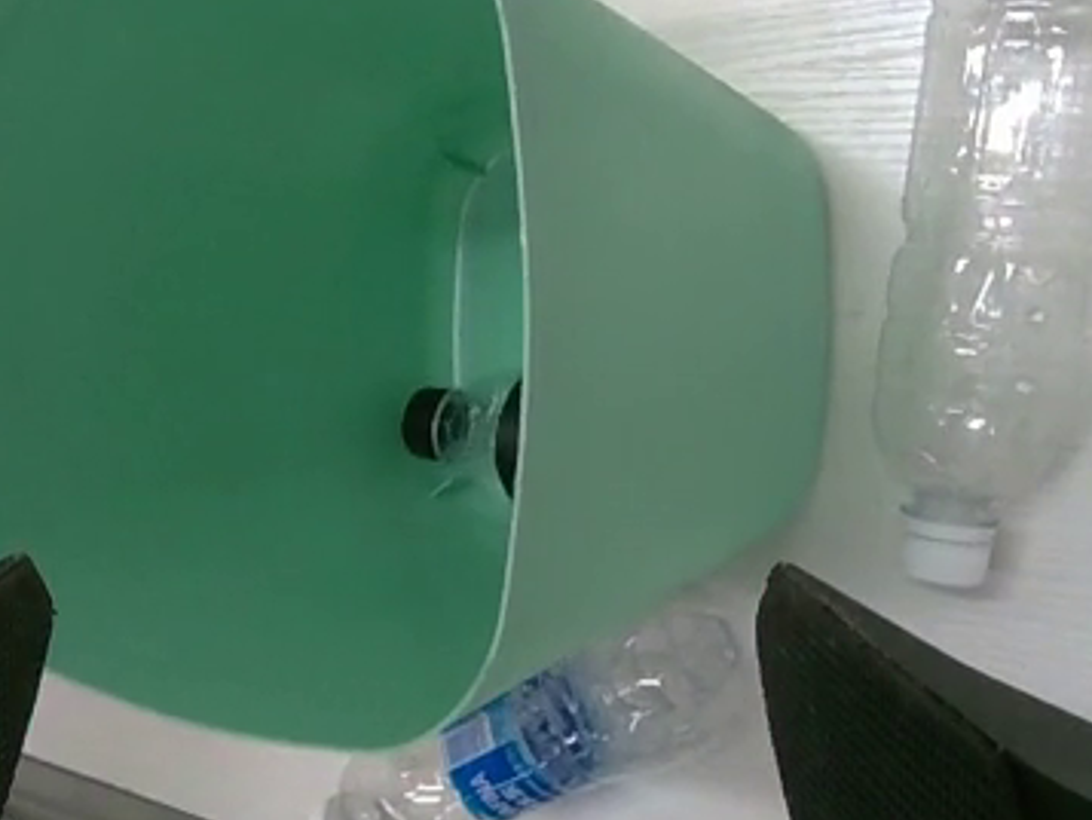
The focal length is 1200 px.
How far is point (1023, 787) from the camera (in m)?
0.080
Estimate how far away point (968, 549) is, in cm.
40.5
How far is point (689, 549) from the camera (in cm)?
35.3
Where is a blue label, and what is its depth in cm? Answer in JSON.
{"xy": [521, 751], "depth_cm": 48.9}
